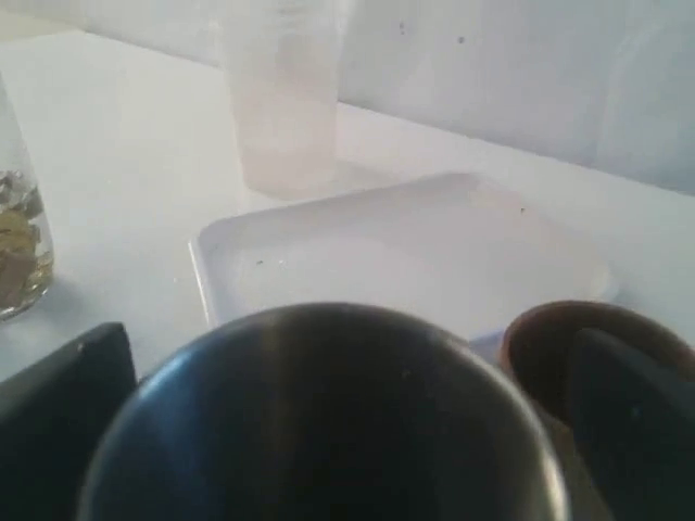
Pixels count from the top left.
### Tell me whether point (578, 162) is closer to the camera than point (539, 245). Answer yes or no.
no

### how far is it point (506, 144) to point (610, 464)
469 mm

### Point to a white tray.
(414, 251)

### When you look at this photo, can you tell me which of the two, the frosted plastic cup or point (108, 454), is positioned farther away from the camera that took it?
the frosted plastic cup

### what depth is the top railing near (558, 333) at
I can't tell, because I don't see any top railing.

